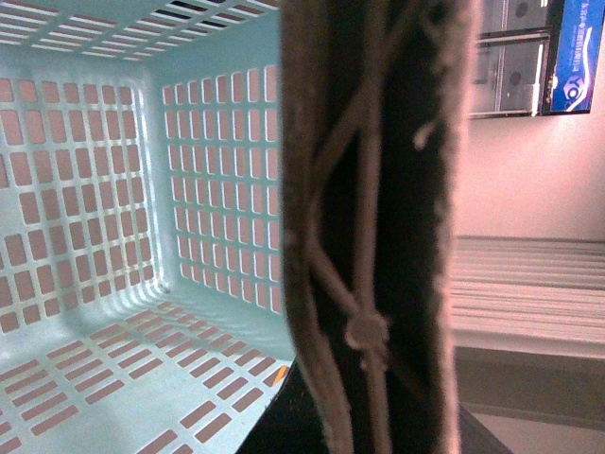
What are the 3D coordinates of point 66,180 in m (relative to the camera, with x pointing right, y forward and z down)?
(-0.173, 0.275, -0.038)

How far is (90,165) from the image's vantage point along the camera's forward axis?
287mm

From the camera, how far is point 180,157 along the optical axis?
31.7 cm

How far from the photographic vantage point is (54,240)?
0.904ft

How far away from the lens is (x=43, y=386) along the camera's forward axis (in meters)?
0.252

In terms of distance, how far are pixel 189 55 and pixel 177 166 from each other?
0.300 ft

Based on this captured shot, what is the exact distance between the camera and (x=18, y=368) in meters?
0.266

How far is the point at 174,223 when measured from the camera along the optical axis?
34.1 cm

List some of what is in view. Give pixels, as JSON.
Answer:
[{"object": "grey-brown handle", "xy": [378, 190]}]

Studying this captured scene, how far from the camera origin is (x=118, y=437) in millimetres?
223

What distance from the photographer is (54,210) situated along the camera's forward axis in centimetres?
27.2

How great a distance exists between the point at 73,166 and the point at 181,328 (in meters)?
0.148

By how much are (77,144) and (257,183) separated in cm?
13.6

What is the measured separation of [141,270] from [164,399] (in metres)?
0.134

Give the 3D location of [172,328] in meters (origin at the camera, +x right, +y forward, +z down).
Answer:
(-0.105, 0.306, 0.078)
